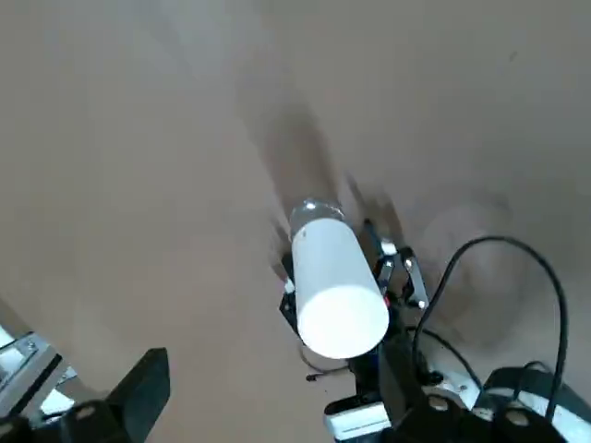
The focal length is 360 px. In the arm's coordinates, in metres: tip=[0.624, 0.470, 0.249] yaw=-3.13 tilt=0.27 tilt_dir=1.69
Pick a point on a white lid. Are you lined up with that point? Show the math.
White lid: at (337, 291)
Where the gripper would land: (281, 191)
Offset right in the image ≈ 0.035 m
Offset up in the image ≈ -0.014 m
Image right, in the arm's axes = (cos(yaw), sin(yaw)) = (cos(-3.13), sin(-3.13)) = (-1.000, -0.012)
Image up, in the arm's axes = (-sin(yaw), cos(yaw)) = (0.012, -1.000)
Move = offset right × image right + offset up × image up = 0.035 × (-1.000, -0.012) + (-0.014) × (0.012, -1.000) = (-0.035, 0.014) m
Goal = tip + move = (0.624, 0.470) + (-0.035, 0.014) = (0.589, 0.484) m
Length of the move = √((-0.035)² + 0.014²) = 0.038 m
Lined up (within 0.02 m)? 0.038 ≥ 0.02, so no
